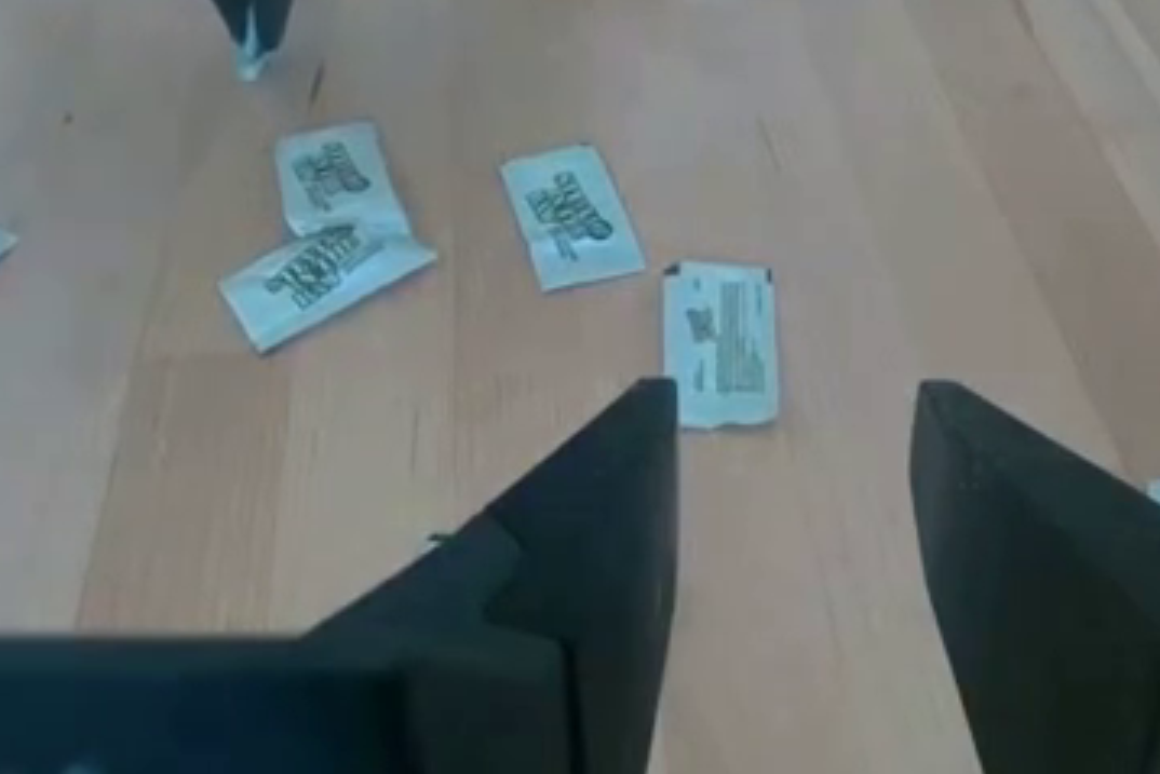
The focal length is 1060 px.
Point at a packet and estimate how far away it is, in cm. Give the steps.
Position in the image: (724, 335)
Endpoints: (662, 346), (776, 346)
Size in the image = 776 − 662 = 114 px
Real size ≈ 3.4 cm
Distance from the camera = focal length × real size ÷ size in the image = 1060 × 3.4 ÷ 114 = 31.6 cm
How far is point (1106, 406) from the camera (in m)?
0.313
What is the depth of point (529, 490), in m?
0.077
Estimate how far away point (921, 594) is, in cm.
27.3
